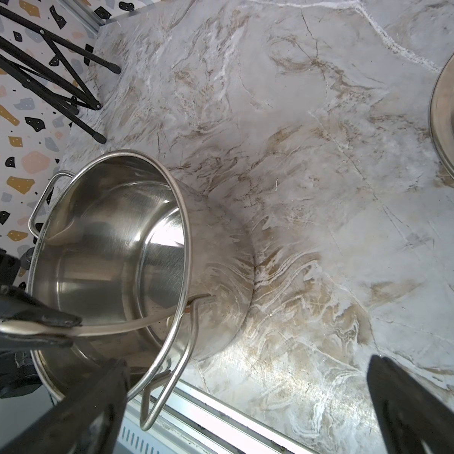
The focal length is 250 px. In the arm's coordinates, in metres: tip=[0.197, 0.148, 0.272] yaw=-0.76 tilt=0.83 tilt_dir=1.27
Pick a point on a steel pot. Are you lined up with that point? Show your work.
Steel pot: at (139, 246)
Spot straight below the gripper: (343, 319)
Error right in the picture ≈ -0.338 m
Error up in the picture ≈ 0.106 m
Picture right, in the arm's axes = (cos(yaw), sin(yaw)) = (cos(-0.76), sin(-0.76)) = (0.725, -0.689)
Picture up, in the arm's axes = (-sin(yaw), cos(yaw)) = (0.689, 0.725)
Move = error right × picture right + error up × picture up = -0.338 × (0.725, -0.689) + 0.106 × (0.689, 0.725) = (-0.172, 0.310) m
Target = tip + move = (0.197, 0.148) + (-0.172, 0.310) = (0.025, 0.458) m
Distance to move = √((-0.172)² + 0.310²) = 0.355 m
Lined up (within 0.02 m)? 0.355 ≥ 0.02, so no
